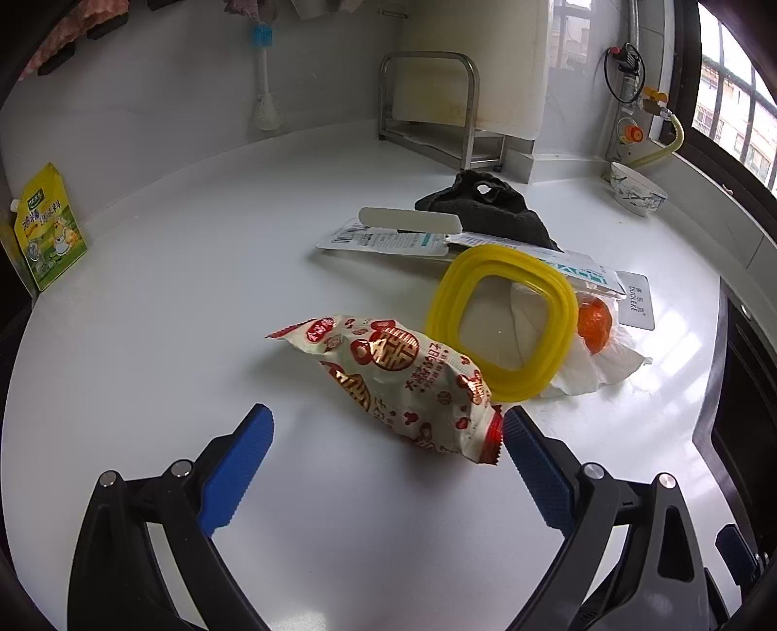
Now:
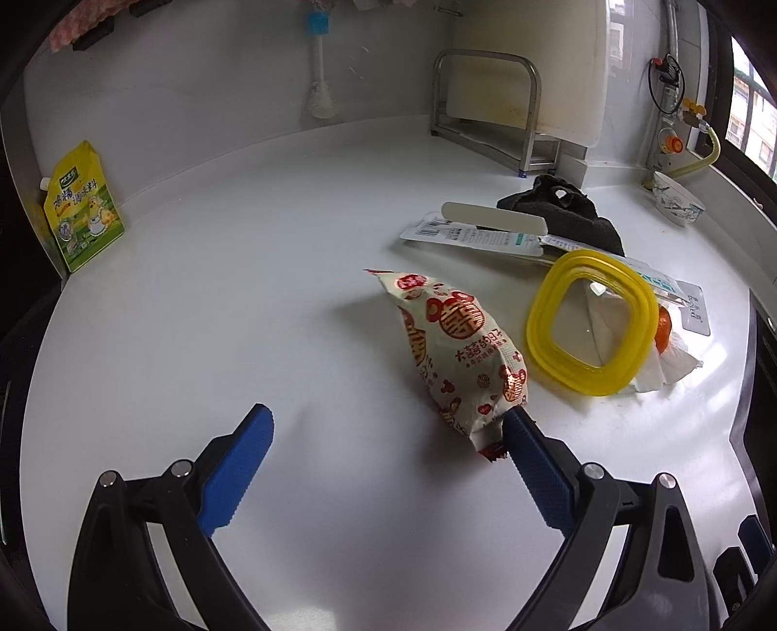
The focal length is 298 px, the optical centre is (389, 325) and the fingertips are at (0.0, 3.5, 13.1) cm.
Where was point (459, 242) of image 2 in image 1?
[368, 248]
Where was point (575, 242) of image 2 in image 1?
[494, 238]
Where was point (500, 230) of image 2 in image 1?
[415, 232]
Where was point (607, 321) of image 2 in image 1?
[531, 318]
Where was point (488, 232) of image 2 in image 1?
[400, 235]
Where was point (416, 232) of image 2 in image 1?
[333, 240]
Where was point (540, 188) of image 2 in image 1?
[462, 184]
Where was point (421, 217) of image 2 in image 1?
[342, 224]
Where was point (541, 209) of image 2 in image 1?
[459, 206]
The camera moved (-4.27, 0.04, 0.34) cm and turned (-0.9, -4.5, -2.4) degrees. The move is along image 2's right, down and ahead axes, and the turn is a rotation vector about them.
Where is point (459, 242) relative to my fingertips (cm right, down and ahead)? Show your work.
Same point in image 1: (368, 248)
Lens distortion: small
Corrected for the turn = (368, 248) rotated by (0.9, 4.5, 2.4) degrees = (395, 243)
Disparity in x = 395 - 459 = -64 px
Pixels from centre = 395 - 389 = 6 px
Depth = (focal length * move right - pixels from centre * move ahead) / disparity = (298 * (-4.27) - 6 * 0.34) / (-64) = (-1272.46 - 2.04) / (-64) = -1274.5 / (-64) = 19.9 cm
Right of the camera ≈ 4.9 cm
Down from the camera ≈ -5.7 cm
From the fingertips = (right, down, depth) - fingertips = (4.9, -5.7, 19.9) - (0.0, 3.5, 13.1) = (4.9, -9.2, 6.8) cm
Would closing now pinch that exact spot? no
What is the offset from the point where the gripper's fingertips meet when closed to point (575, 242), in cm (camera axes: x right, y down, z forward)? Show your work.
Same point in image 1: (494, 238)
Lens distortion: too large to triangulate
Depth by eye ≈ 17.5 cm
Right of the camera ≈ 13.1 cm
Down from the camera ≈ -5.9 cm
From the fingertips = (right, down, depth) - fingertips = (13.1, -5.9, 17.5) - (0.0, 3.5, 13.1) = (13.1, -9.4, 4.4) cm
Would closing now pinch that exact spot? no
